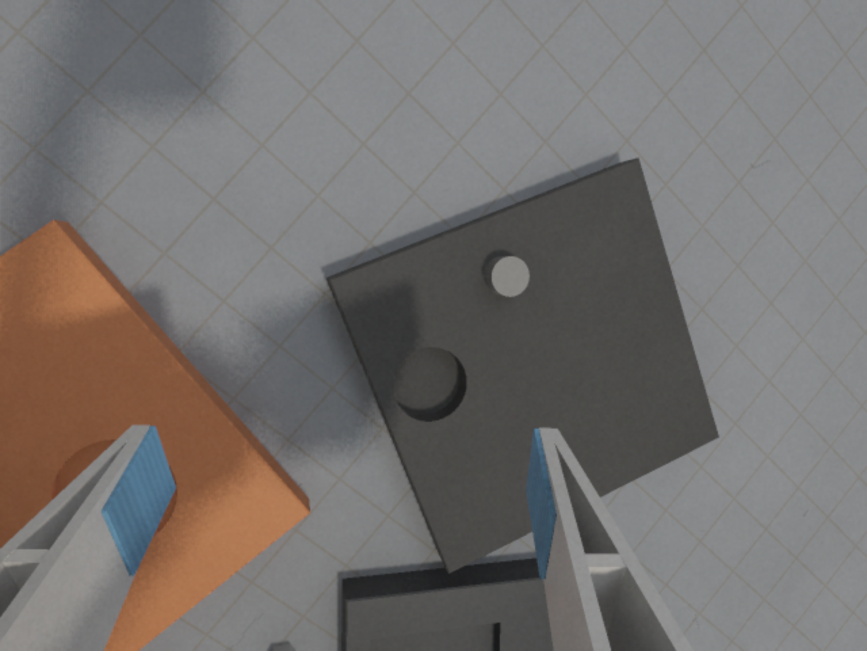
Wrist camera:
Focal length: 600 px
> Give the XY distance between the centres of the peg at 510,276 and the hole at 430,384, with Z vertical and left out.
4.1 centimetres
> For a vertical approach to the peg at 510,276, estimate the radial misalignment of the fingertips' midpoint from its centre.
6.3 centimetres
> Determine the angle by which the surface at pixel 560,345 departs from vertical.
90 degrees
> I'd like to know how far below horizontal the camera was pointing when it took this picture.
75 degrees
